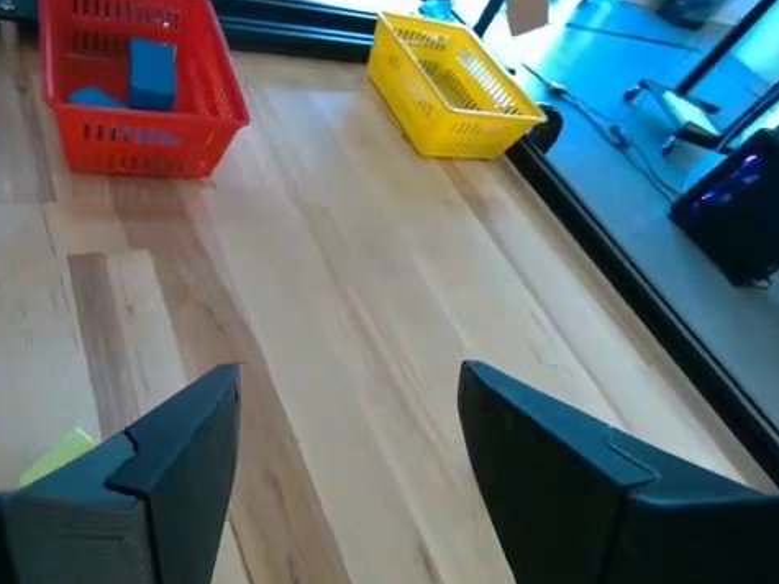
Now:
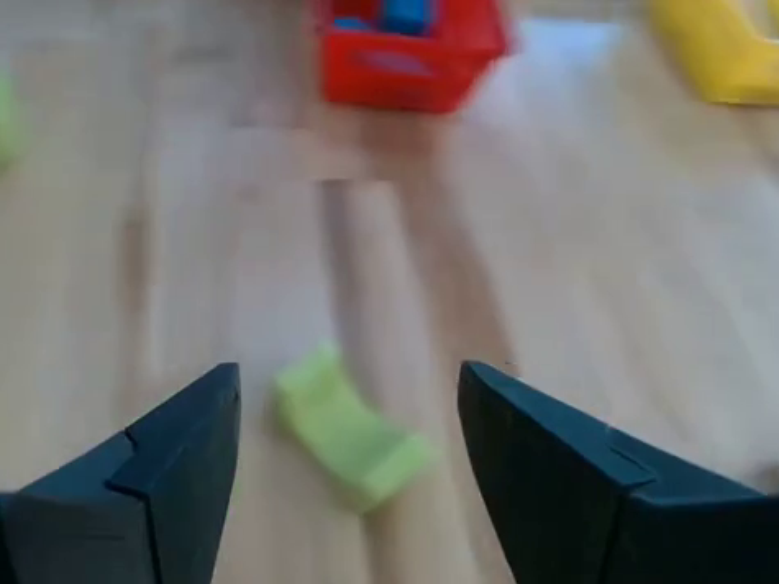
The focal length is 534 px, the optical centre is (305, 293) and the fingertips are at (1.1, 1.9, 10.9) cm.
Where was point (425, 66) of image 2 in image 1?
[173, 137]
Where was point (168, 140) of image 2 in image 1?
out of view
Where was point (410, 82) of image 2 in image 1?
[160, 153]
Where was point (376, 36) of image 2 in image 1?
[115, 112]
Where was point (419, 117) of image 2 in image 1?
[171, 182]
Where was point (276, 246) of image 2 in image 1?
[22, 329]
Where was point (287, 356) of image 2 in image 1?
[38, 442]
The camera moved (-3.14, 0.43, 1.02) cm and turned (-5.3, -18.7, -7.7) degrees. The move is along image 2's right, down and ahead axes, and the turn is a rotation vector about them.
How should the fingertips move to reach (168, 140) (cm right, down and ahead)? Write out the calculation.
In image 1: out of view, so can't triangulate
Depth by eye ≈ 30.0 cm
Right of the camera = (x - centre x) · depth / focal length = (168 - 305) · 30.0 / 534 = -7.7 cm
Down from the camera = (y - centre y) · depth / focal length = (140 - 293) · 30.0 / 534 = -8.6 cm
From the fingertips = (right, down, depth) - fingertips = (-7.7, -8.6, 30.0) - (1.1, 1.9, 10.9) = (-8.8, -10.5, 19.1) cm
Between the fingers? no
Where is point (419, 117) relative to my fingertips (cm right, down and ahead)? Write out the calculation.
In image 1: (171, 182)
Lens distortion: small
Corrected for the turn = (171, 182) rotated by (5.3, 18.7, 7.7) degrees = (366, 127)
Disparity in x = 366 - 419 = -53 px
Pixels from centre = 366 - 305 = 61 px
Depth = (focal length · move right - pixels from centre · move ahead) / disparity = (534 · (-3.14) - 61 · 1.02) / (-53) = (-1676.76 - 62.22) / (-53) = -1738.98 / (-53) = 32.8 cm
Right of the camera = (x - centre x) · depth / focal length = (419 - 305) · 32.8 / 534 = 7.0 cm
Down from the camera = (y - centre y) · depth / focal length = (117 - 293) · 32.8 / 534 = -10.8 cm
From the fingertips = (right, down, depth) - fingertips = (7.0, -10.8, 32.8) - (1.1, 1.9, 10.9) = (5.9, -12.7, 21.9) cm
Between the fingers? no
